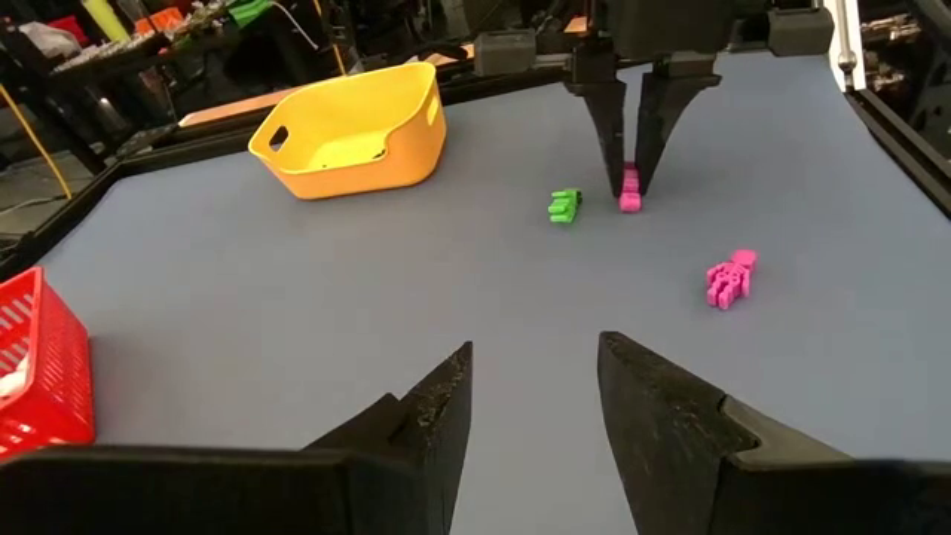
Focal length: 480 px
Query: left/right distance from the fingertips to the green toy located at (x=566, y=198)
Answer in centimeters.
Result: right: 4.4 centimetres
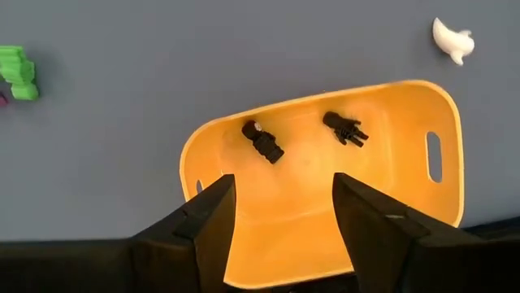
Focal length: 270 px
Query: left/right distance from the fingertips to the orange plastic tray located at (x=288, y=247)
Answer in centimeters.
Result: right: 0.9 centimetres
